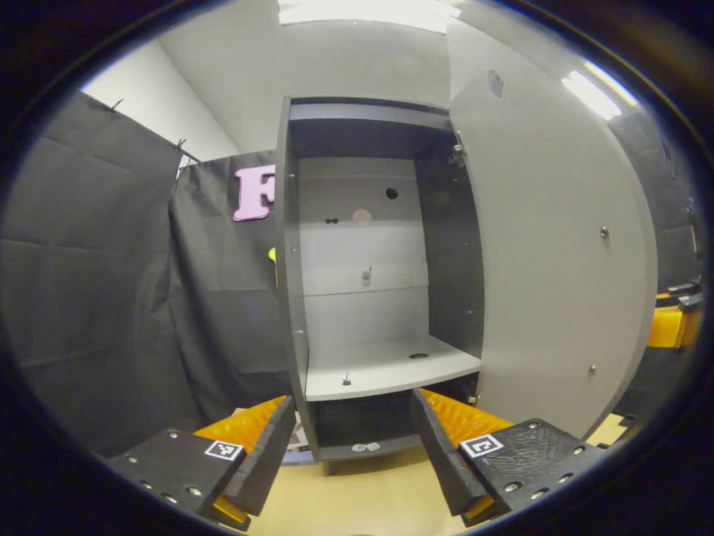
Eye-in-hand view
**I'd like the distance from the camera to point x=224, y=387.
A: 230.1 cm
B: 51.9 cm
C: 85.2 cm
D: 140.1 cm**
C: 85.2 cm

**is the camera less than 100 cm away from point x=341, y=297
A: Yes
B: No**
A: Yes

**Need the farther of point x=416, y=295 and point x=544, y=263 from the camera.
A: point x=416, y=295
B: point x=544, y=263**
A: point x=416, y=295

